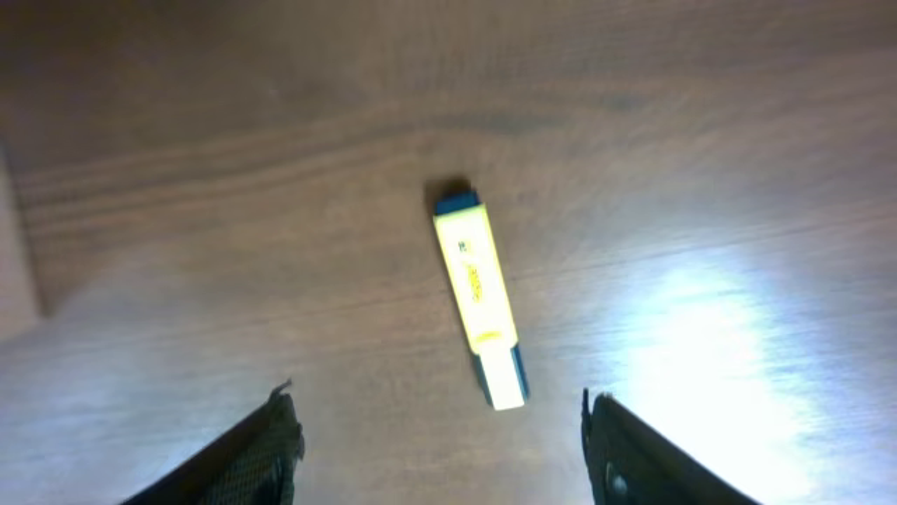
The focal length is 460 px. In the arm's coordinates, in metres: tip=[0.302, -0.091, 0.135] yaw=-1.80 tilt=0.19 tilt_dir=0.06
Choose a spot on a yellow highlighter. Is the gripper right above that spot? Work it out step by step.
Yellow highlighter: at (463, 219)
Where the gripper would land: (460, 255)
Error right in the picture ≈ 0.001 m
Error up in the picture ≈ 0.018 m
Picture right, in the arm's axes = (cos(yaw), sin(yaw)) = (cos(-1.80), sin(-1.80)) = (-0.227, -0.974)
Picture up, in the arm's axes = (-sin(yaw), cos(yaw)) = (0.974, -0.227)
Move = error right * picture right + error up * picture up = 0.001 * (-0.227, -0.974) + 0.018 * (0.974, -0.227) = (0.017, -0.005) m
Target = tip + move = (0.302, -0.091) + (0.017, -0.005) = (0.319, -0.096) m
Length of the move = sqrt(0.017^2 + (-0.005)^2) = 0.018 m
Lined up (within 0.02 m)? 0.018 < 0.02, so yes
